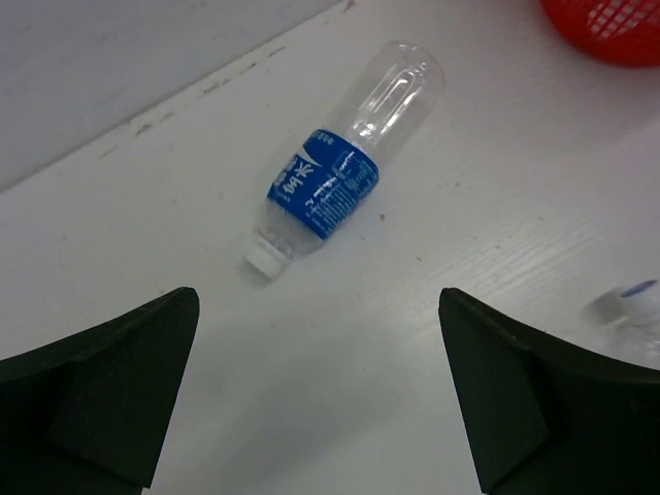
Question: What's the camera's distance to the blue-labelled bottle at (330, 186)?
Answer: The blue-labelled bottle at (330, 186) sits about 29.3 centimetres away.

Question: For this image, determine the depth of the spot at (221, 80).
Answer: The camera is 37.0 centimetres from the spot at (221, 80).

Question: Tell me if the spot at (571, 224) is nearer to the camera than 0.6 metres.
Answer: Yes.

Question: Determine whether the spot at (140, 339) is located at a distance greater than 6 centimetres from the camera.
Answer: Yes.

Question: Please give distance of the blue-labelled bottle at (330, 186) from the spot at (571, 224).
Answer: Around 20.4 centimetres.

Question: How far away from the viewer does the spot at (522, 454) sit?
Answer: 8.6 centimetres.

